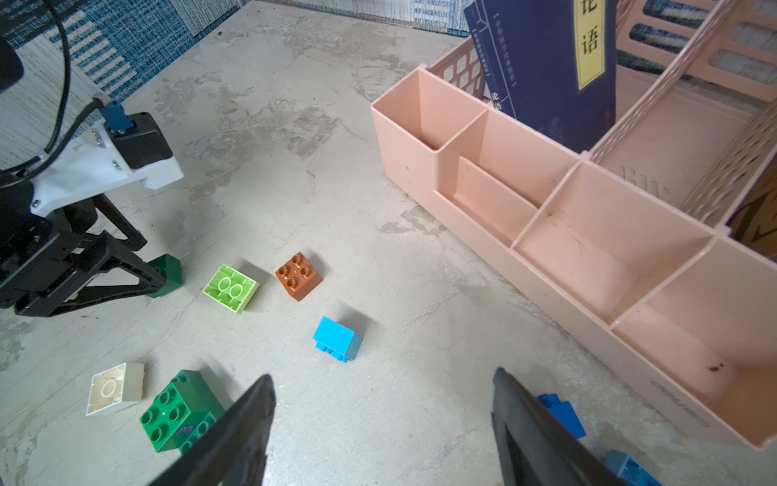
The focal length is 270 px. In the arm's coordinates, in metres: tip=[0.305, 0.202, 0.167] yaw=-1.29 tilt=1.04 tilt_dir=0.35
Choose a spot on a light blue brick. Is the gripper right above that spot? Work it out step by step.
Light blue brick: pixel (338, 341)
Where the gripper would land: (404, 414)
Offset right in the image ≈ -0.051 m
Offset up in the image ≈ 0.046 m
Image right, in the arm's axes = (cos(yaw), sin(yaw)) = (cos(-1.29), sin(-1.29)) = (0.277, -0.961)
Image up, in the arm's axes = (-sin(yaw), cos(yaw)) = (0.961, 0.277)
Move = offset right × image right + offset up × image up = -0.051 × (0.277, -0.961) + 0.046 × (0.961, 0.277) = (0.030, 0.062) m
Target = tip + move = (0.305, 0.202) + (0.030, 0.062) = (0.335, 0.264) m
Distance to move = √(0.030² + 0.062²) = 0.069 m
Lined up (within 0.02 m)? 0.069 ≥ 0.02, so no
